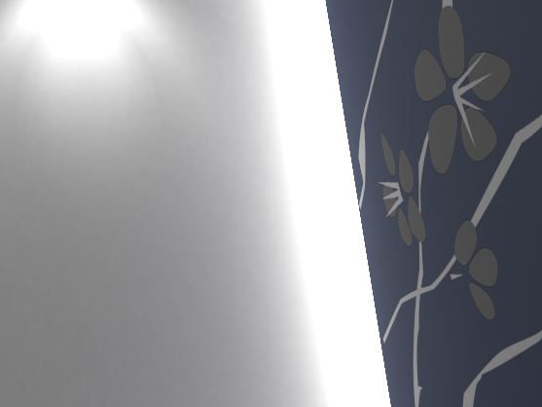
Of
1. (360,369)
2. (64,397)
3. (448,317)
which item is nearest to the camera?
(448,317)

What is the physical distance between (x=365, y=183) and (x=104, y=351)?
164 cm

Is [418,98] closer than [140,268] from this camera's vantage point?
Yes

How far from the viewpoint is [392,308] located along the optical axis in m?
4.41

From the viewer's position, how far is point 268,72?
5.01 meters

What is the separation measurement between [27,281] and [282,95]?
5.80 feet

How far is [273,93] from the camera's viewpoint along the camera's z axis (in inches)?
197

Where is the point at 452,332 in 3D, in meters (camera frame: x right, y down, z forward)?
(0.79, 0.56, 3.79)

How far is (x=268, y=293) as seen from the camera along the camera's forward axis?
4826 mm

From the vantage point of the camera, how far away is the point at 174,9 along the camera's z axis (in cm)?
493

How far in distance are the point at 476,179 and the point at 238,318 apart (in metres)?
1.81

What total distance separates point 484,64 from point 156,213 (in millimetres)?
2132

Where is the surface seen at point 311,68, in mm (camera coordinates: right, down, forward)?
(241, -797, 5084)

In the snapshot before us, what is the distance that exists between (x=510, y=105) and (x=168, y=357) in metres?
2.38

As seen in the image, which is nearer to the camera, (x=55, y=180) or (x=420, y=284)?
(x=420, y=284)

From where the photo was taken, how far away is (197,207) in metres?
4.79

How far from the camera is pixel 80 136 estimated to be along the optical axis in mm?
4688

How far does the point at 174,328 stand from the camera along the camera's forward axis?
184 inches

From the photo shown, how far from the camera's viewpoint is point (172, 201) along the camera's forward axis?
4766mm

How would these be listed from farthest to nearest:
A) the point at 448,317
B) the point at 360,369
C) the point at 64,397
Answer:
the point at 360,369 > the point at 64,397 > the point at 448,317

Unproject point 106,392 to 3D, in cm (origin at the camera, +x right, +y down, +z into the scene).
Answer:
(-86, 99, 454)

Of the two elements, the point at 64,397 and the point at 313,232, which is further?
the point at 313,232

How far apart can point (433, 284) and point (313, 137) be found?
1419 millimetres
